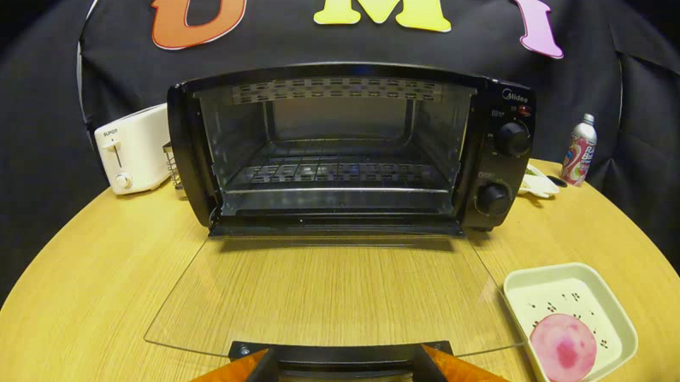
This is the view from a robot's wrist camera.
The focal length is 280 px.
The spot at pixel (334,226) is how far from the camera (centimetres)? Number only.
26.7

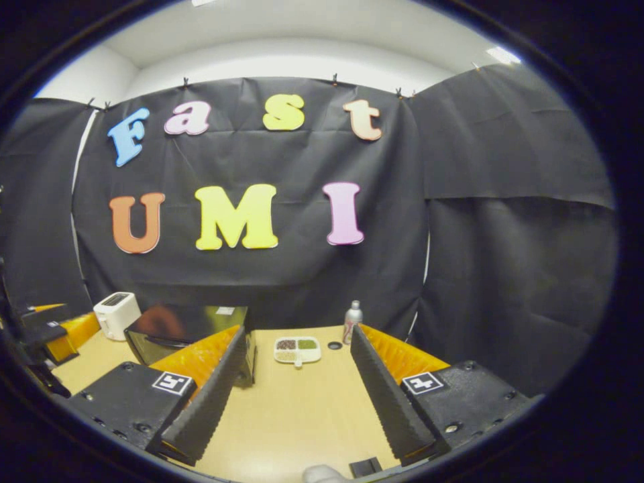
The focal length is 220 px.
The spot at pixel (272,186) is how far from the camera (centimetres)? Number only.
85.1

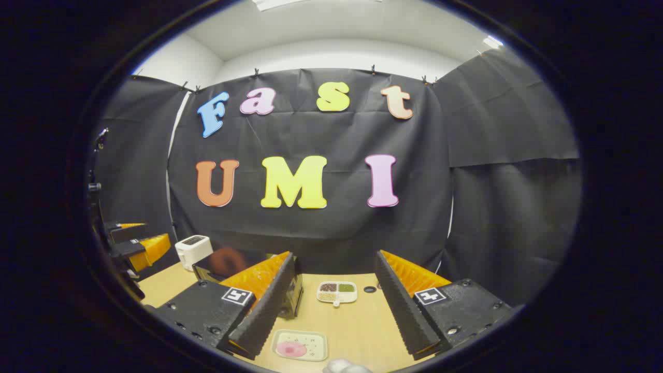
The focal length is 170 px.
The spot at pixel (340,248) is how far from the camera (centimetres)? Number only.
80.2

